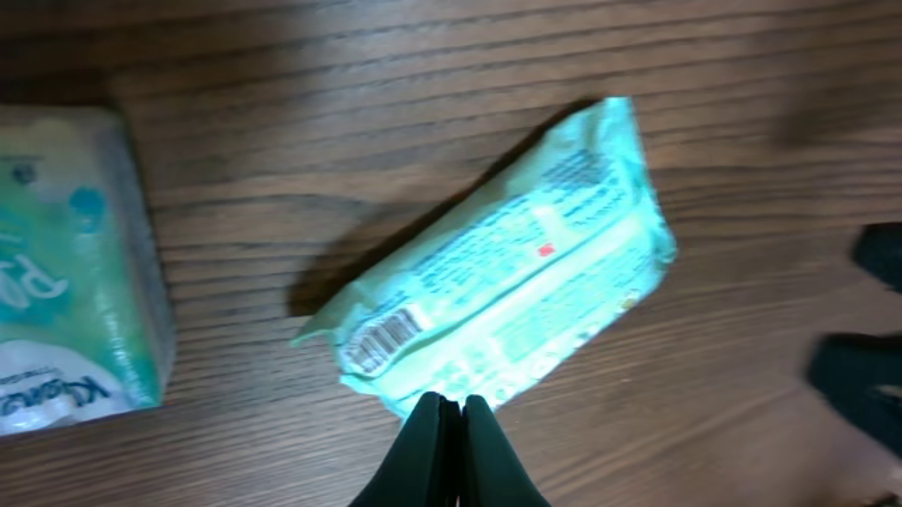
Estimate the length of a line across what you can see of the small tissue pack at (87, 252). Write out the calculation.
True size ≈ 7.8 cm
Edges: (87, 107), (87, 420)
Size in the image = 420 − 107 = 313 px
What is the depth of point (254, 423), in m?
0.17
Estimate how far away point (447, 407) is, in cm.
8.7
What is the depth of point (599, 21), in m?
0.14
